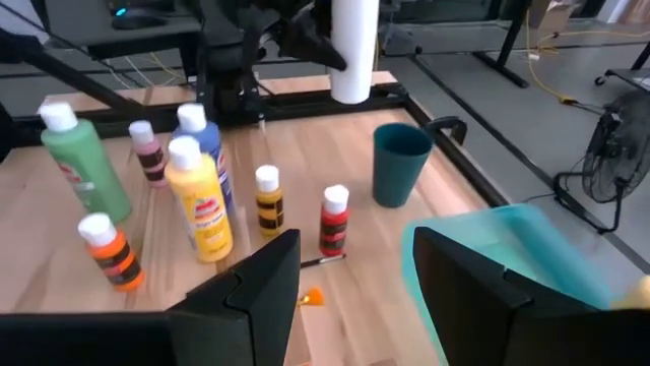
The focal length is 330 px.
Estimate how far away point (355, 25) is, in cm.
34.8
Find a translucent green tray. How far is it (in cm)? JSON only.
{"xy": [509, 233], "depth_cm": 44.7}
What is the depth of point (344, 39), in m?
0.360
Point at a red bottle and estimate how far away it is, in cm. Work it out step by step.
Position in the image: (337, 193)
Opposite edges: (321, 219), (347, 221)
Size in pixels = sqrt((347 - 321)^2 + (221 - 219)^2) = 26 px
Real size: about 3.0 cm
Distance from the camera = focal length * real size / size in pixels = 330 * 3.0 / 26 = 38.1 cm
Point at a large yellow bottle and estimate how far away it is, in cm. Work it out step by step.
Position in the image: (190, 171)
Opposite edges: (181, 205), (221, 190)
Size in pixels = sqrt((221 - 181)^2 + (205 - 190)^2) = 43 px
Real size: about 4.2 cm
Distance from the camera = focal length * real size / size in pixels = 330 * 4.2 / 43 = 32.2 cm
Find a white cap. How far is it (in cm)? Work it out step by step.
Position in the image: (95, 228)
Opposite edges: (88, 215), (105, 244)
Size in pixels = sqrt((105 - 88)^2 + (244 - 215)^2) = 34 px
Real size: about 3.4 cm
Distance from the camera = focal length * real size / size in pixels = 330 * 3.4 / 34 = 33.0 cm
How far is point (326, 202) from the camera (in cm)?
37.0
